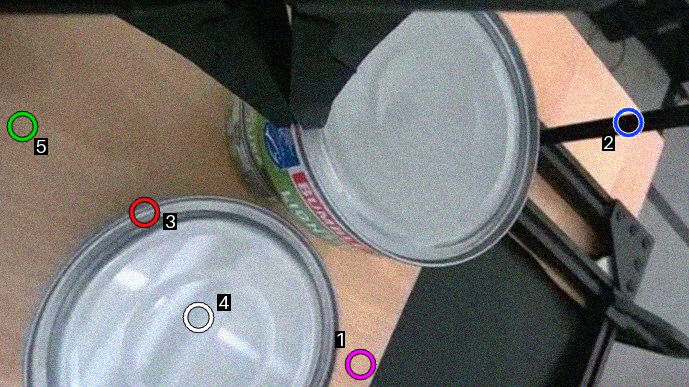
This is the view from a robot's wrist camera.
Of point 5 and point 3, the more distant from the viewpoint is point 5.
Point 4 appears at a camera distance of 5.1 inches.
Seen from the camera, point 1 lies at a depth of 8.8 inches.
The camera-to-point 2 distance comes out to 7.3 inches.
